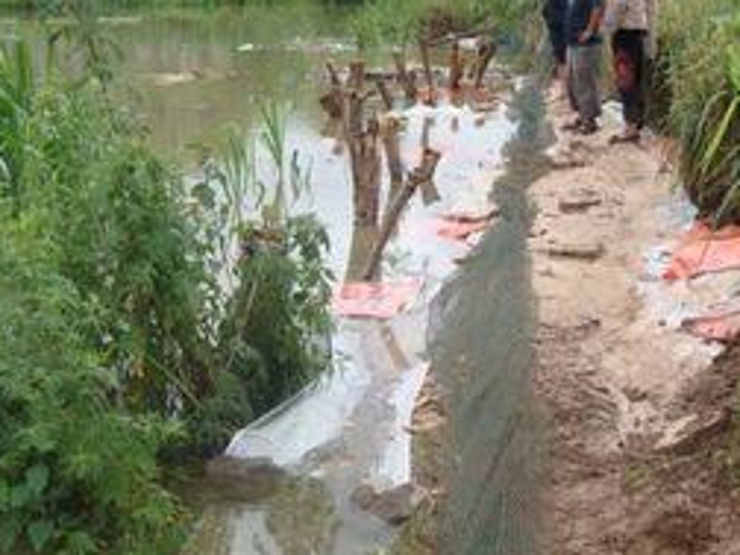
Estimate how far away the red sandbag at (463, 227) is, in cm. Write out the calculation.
Opposite edges: (436, 227), (487, 227)
Actual size ≈ 29.3 cm
Size in the image = 487 - 436 = 51 px
Focal length ≈ 1100 px
Depth = focal length · actual size / size in the image = 1100 · 29.3 / 51 = 632.0 cm
